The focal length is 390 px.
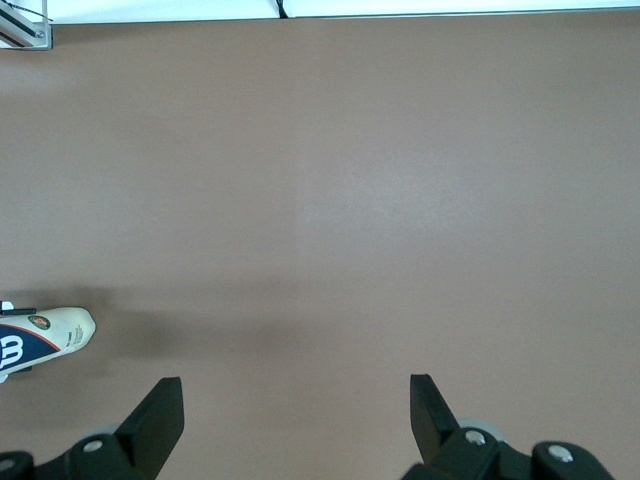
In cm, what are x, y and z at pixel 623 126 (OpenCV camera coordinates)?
(47.9, -18.3, 61.0)

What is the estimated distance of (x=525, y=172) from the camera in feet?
2.024

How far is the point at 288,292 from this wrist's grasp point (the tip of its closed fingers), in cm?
47.3

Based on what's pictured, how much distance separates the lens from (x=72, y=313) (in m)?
0.592

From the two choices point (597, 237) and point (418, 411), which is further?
point (597, 237)

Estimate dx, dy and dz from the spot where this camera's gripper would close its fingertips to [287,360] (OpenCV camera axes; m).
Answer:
(-0.047, 0.136, 0.474)

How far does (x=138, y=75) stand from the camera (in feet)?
2.073

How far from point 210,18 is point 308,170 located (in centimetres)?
29.5

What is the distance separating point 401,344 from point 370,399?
105mm

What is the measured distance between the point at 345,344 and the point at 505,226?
32.2 cm

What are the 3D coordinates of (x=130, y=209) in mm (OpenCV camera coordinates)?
(-318, -53, 639)

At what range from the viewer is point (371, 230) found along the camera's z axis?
0.627 meters

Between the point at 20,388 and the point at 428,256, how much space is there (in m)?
0.722

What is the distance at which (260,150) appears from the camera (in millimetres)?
629

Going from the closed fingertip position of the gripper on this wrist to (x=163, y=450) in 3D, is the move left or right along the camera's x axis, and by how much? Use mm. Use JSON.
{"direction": "left", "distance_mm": 43}

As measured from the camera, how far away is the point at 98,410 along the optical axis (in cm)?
65.0

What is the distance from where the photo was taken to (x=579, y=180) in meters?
0.615

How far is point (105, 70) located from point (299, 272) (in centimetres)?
46.3

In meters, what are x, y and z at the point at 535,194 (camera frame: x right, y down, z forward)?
(0.342, -0.076, 0.618)

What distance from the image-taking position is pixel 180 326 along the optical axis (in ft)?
2.105

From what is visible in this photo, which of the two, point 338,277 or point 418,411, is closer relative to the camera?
point 418,411

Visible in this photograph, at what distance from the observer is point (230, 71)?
2.057ft

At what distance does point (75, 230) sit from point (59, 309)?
0.444 ft

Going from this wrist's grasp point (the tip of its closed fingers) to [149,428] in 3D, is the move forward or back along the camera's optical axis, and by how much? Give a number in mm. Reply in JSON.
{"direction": "back", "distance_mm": 44}
